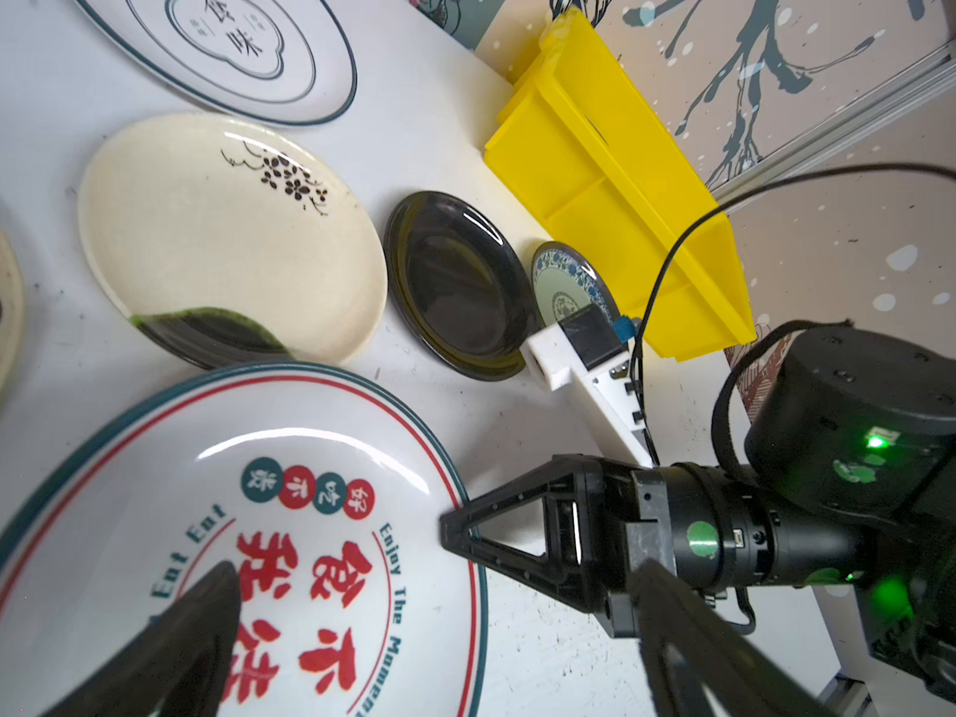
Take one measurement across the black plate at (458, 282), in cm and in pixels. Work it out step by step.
Actual span ≈ 14.7 cm
Edge pixels: (406, 198), (514, 374)
Apparent span = sqrt((514 - 406)^2 + (374 - 198)^2) = 206 px
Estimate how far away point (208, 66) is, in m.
0.254
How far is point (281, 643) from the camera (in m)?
0.168
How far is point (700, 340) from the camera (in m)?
0.472
